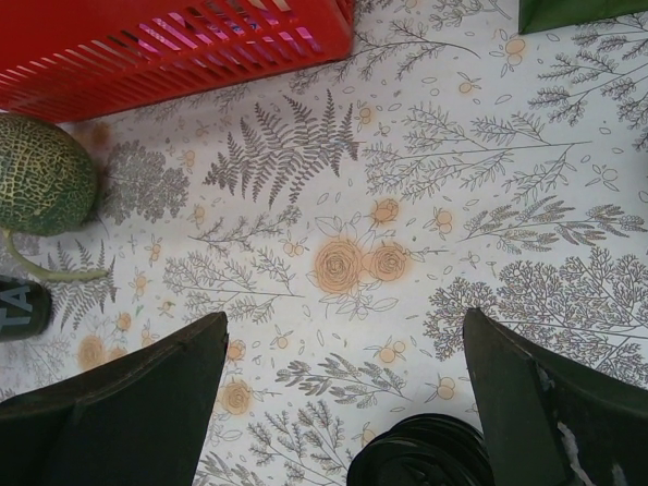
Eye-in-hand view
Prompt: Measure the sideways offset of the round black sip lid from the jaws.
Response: Seen from the wrist camera, the round black sip lid is offset from the fingertips by 4.4 cm right.

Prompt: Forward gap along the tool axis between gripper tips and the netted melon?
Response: Counting only the direction the gripper points, the netted melon is ahead of the jaw tips by 22.6 cm.

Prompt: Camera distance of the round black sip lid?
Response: The round black sip lid has a depth from the camera of 24.6 cm.

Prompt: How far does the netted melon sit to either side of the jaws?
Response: Compared with the fingertips, the netted melon sits off to the side by 26.8 cm left.

